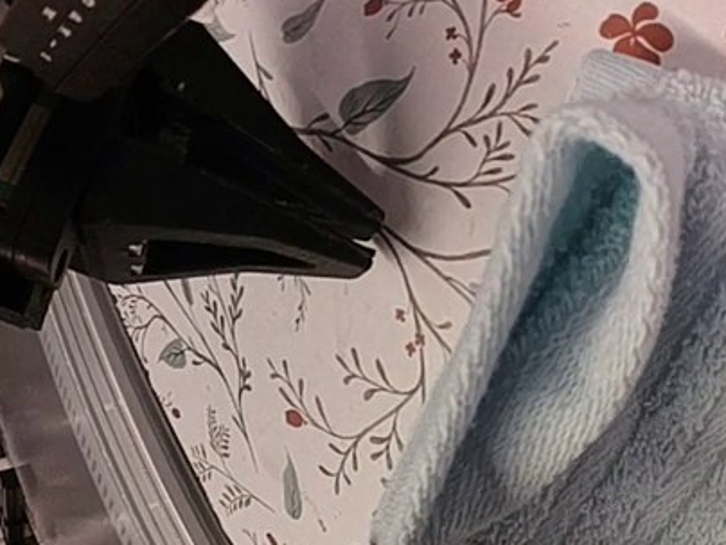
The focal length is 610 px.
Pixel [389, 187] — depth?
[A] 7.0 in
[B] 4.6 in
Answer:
[A] 7.0 in
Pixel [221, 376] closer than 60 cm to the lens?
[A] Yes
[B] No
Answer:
[A] Yes
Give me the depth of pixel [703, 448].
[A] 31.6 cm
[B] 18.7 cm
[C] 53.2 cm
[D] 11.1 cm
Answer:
[D] 11.1 cm
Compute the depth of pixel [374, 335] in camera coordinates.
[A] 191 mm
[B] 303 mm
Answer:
[A] 191 mm
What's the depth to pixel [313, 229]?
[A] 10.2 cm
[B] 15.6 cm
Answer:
[B] 15.6 cm
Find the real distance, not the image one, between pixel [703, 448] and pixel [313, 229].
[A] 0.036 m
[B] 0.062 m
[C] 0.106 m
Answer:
[C] 0.106 m
